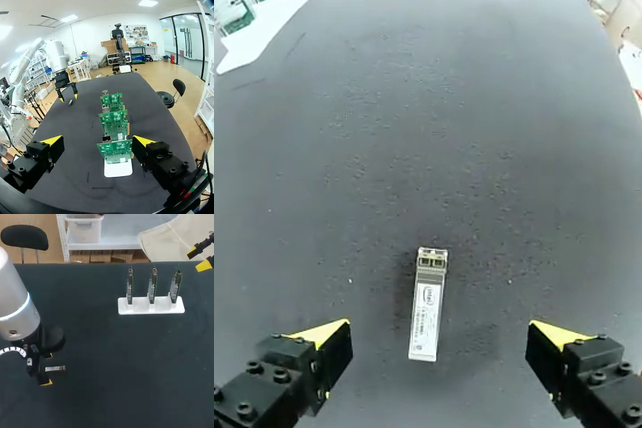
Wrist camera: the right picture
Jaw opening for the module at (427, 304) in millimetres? 13 mm
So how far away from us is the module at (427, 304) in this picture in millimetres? 110 mm
